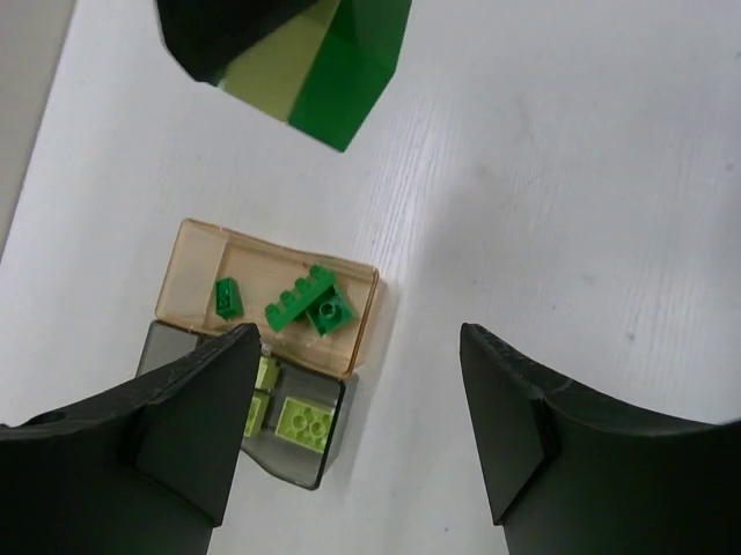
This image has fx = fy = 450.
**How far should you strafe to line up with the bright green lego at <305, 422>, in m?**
For the bright green lego at <305, 422>: 0.048 m to the left.

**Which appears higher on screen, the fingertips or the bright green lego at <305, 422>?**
The fingertips are higher in the camera image.

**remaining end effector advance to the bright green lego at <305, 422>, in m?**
0.059 m forward.

